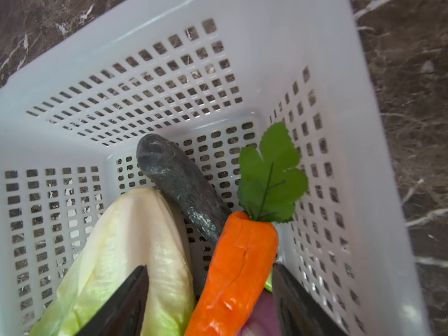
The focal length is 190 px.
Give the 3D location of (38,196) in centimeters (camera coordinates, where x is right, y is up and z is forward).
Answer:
(-16.5, -2.4, 15.4)

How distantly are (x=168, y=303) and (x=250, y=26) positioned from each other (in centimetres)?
17.3

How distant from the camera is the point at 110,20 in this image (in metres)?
0.099

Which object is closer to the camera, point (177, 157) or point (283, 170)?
point (283, 170)

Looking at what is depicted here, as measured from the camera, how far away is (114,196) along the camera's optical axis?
22.1 centimetres

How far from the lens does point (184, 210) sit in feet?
0.520

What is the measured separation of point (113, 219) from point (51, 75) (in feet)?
0.341

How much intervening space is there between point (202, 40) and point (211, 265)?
131mm

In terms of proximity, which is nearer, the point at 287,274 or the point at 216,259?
the point at 287,274

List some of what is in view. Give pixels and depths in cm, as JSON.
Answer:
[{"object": "carrot", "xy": [234, 262], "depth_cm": 12.1}]

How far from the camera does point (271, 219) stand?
132mm

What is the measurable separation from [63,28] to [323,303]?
415 millimetres

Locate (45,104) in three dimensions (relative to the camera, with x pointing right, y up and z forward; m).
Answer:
(-0.138, 0.046, 0.135)

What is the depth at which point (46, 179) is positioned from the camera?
161mm

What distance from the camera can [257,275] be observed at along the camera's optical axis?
12.0 cm

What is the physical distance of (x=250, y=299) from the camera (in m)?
0.118

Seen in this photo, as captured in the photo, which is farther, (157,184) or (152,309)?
(157,184)

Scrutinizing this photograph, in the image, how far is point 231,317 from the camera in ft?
0.378
